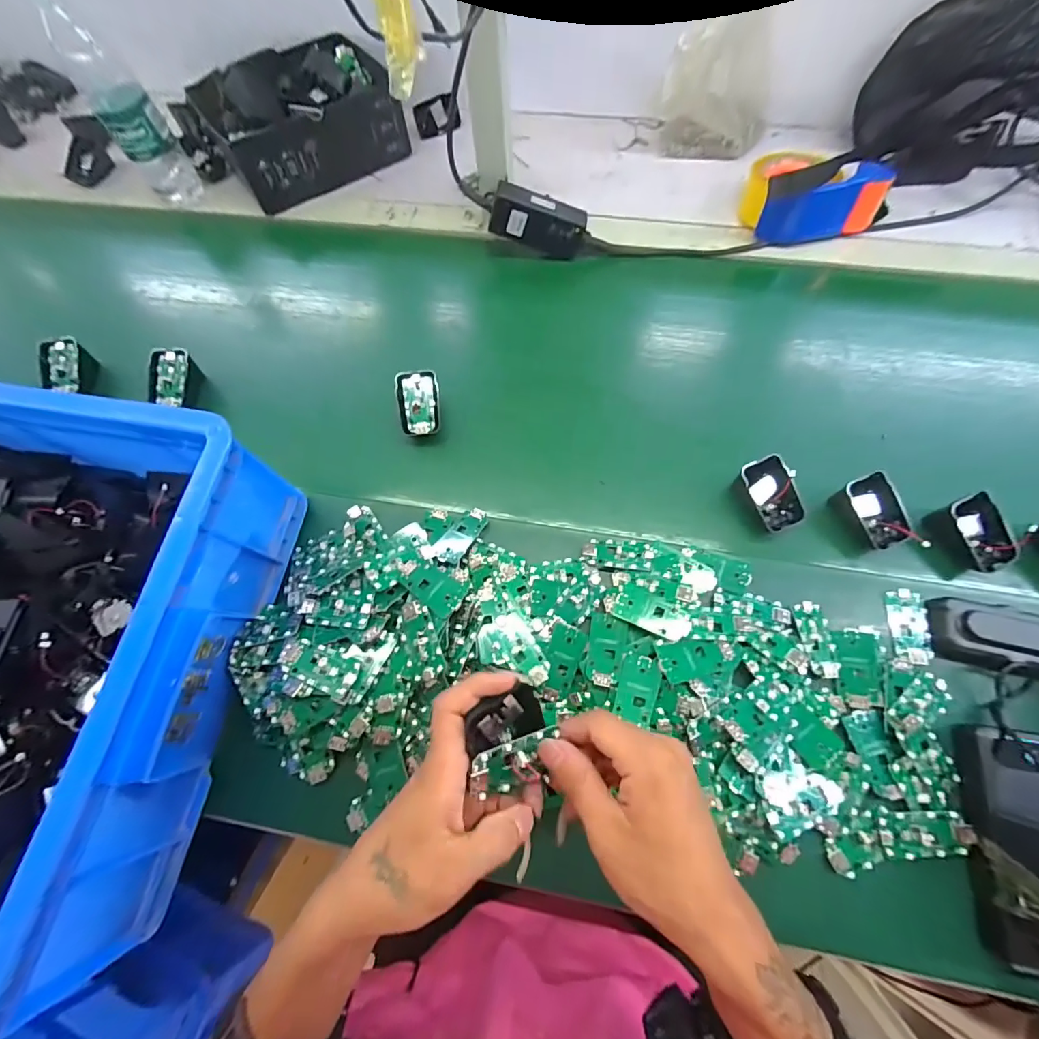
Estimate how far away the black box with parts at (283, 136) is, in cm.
65.9
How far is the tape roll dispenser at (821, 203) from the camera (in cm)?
57.6
